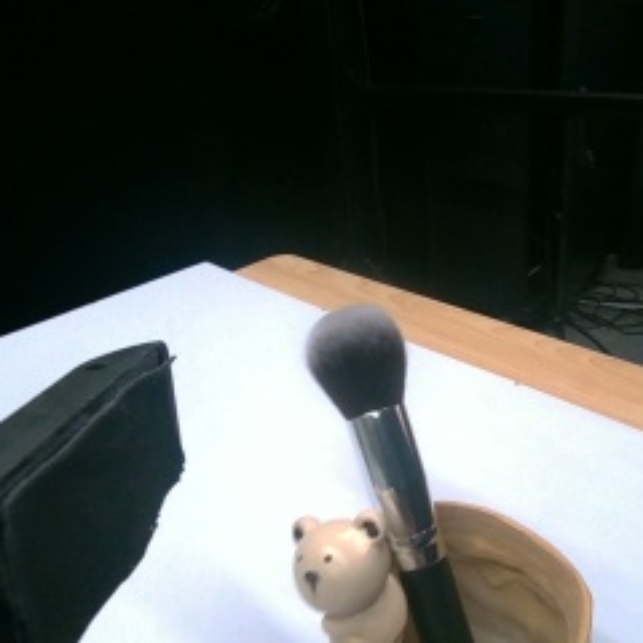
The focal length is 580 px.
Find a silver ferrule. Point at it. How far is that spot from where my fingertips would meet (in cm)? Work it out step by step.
Where the fingertips would meet: pixel (454, 366), depth ≈ 11.2 cm
Silver ferrule: pixel (384, 435), depth ≈ 18.1 cm
Ahead = object depth - fingertip depth = 18.1 - 11.2 = 6.9 cm
Right of the fingertips ≈ -1.6 cm
Down from the fingertips ≈ 2.7 cm
Distance = sqrt(ahead^2 + right^2 + down^2) = sqrt(6.9^2 + (-1.6)^2 + 2.7^2) = 7.6 cm
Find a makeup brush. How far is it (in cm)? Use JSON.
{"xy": [357, 346], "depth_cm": 18.5}
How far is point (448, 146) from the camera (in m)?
1.557
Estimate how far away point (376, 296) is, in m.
0.581
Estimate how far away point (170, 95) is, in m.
1.158
